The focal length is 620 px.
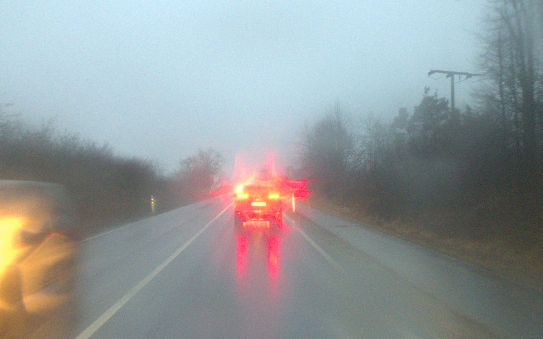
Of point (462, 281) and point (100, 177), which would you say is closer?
point (462, 281)

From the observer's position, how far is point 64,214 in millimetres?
8372

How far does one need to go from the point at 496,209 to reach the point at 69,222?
1288 cm

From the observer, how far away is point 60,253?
8.19 m

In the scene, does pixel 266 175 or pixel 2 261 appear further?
pixel 266 175

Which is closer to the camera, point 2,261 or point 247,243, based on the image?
point 2,261

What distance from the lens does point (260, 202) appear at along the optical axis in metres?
21.4

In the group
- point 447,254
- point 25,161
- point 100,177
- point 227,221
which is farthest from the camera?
point 100,177

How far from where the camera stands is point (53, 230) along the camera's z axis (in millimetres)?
8370

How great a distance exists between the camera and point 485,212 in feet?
58.8

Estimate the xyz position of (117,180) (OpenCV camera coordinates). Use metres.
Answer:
(-12.30, 0.80, 49.35)

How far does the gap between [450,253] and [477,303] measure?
282 inches

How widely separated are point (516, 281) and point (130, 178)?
40733mm

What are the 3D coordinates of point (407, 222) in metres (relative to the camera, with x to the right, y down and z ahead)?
(5.46, 2.05, 24.78)

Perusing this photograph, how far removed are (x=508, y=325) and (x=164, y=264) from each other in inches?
251

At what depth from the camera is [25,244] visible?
736 centimetres

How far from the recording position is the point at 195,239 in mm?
17638

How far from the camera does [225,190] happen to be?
21.3m

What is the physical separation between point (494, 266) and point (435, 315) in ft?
20.5

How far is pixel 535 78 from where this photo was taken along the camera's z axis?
104ft

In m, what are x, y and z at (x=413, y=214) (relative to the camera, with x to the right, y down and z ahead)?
(5.97, 1.81, 25.94)

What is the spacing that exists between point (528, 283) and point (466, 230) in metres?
8.24

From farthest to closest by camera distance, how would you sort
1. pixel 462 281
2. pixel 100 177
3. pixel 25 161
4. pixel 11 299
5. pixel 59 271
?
pixel 100 177
pixel 25 161
pixel 462 281
pixel 59 271
pixel 11 299
